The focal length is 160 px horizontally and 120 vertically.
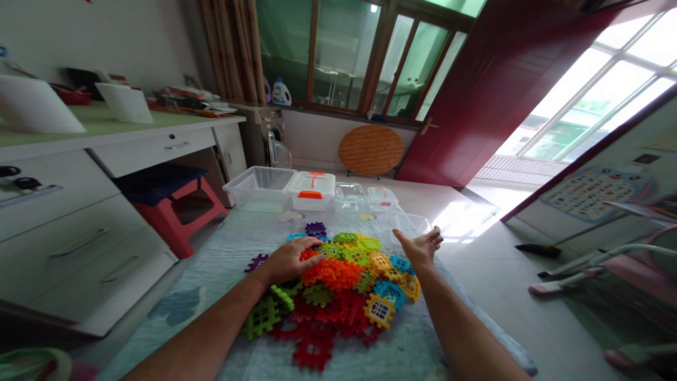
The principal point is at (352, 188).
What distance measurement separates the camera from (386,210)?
0.66m

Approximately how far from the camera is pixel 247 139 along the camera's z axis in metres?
1.27

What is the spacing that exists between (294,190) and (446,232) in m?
3.73

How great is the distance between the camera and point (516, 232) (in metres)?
1.74

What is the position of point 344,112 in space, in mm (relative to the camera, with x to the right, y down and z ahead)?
(-97, -1187, 1945)

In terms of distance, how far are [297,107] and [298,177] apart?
167.4cm

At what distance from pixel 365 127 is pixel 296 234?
1799 mm

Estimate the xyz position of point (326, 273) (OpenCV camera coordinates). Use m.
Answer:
(-0.049, 0.215, 0.311)

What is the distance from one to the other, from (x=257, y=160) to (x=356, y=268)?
1396 millimetres

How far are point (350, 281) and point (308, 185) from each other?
15.20 inches

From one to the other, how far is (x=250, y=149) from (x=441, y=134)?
202.3cm

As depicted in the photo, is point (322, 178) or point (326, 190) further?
point (322, 178)

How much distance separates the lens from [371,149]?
1.98 meters

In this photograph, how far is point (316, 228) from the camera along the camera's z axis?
486 millimetres

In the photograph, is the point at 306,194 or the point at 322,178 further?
the point at 322,178

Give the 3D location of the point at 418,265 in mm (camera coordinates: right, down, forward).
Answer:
(140, 221, 351)

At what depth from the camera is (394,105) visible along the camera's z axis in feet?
6.99

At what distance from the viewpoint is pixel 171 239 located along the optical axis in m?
0.73

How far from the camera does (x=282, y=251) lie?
12.75 inches

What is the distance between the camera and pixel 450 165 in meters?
2.33
